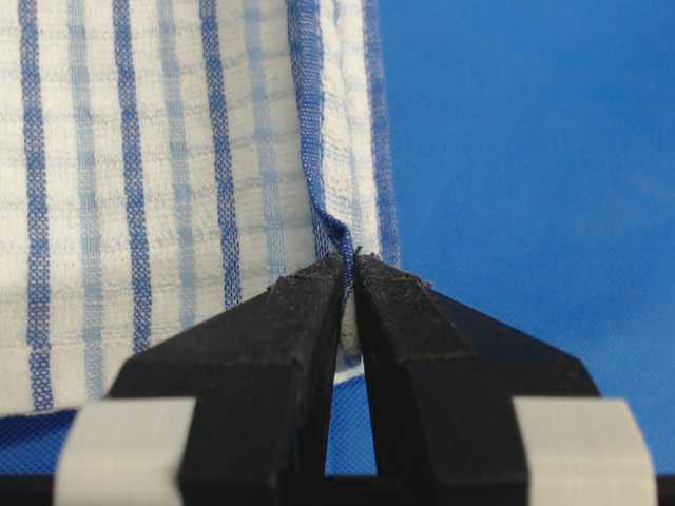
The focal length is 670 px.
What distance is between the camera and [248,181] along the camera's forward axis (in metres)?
0.201

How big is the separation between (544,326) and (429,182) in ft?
0.203

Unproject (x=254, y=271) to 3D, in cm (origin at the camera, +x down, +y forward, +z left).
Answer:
(0.7, 19.8, 2.1)

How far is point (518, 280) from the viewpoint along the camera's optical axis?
22.7 centimetres

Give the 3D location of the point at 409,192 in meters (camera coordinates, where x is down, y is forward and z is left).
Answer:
(-0.019, 0.223, -0.028)

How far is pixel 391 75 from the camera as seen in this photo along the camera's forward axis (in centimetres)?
23.0

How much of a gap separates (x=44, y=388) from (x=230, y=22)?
12.2 centimetres

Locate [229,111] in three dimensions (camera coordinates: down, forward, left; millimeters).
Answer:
(-42, 207, 30)

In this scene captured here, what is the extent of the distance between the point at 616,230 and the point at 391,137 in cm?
8.7

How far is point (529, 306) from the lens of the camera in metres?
0.226

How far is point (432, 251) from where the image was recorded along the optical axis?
222mm

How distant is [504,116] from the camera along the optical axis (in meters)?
0.239

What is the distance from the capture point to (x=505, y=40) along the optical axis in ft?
0.803

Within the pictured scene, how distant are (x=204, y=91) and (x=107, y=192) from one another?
43 millimetres

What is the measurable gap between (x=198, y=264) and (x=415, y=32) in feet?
0.370

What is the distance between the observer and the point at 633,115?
0.246 meters

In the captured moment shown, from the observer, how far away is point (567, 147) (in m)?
0.241

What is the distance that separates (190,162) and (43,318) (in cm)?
6.1
